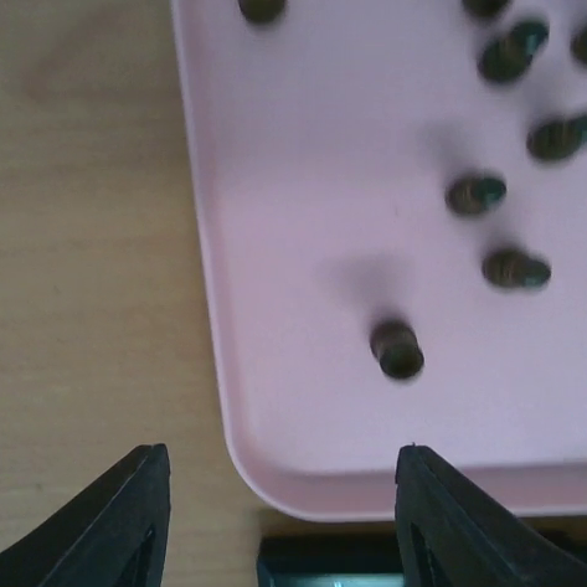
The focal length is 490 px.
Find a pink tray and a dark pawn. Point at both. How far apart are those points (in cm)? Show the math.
Pink tray: at (333, 118), depth ≈ 17.0 cm
Dark pawn: at (506, 58), depth ≈ 14.7 cm
Offset across the image ≈ 5.2 cm
Depth offset = 17.0 - 14.7 = 2.3 cm
Straight-line distance = √(offset across the image² + depth offset²) = √(5.2² + 2.3²) = 5.7 cm
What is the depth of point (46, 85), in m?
0.184
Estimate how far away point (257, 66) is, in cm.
17.1
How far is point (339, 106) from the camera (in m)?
0.170
